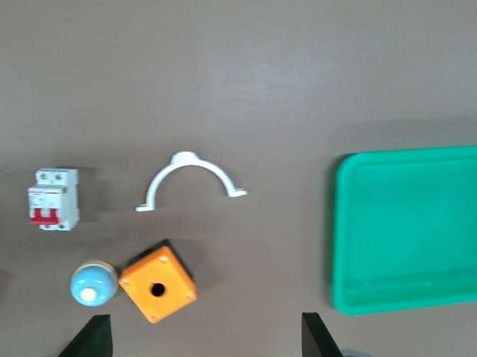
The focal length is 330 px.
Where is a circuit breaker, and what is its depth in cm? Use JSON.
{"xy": [53, 209], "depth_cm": 38.6}
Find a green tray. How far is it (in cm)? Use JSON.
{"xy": [414, 227], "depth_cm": 52.5}
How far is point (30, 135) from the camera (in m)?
0.423
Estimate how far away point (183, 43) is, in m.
0.416
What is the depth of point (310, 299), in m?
0.535
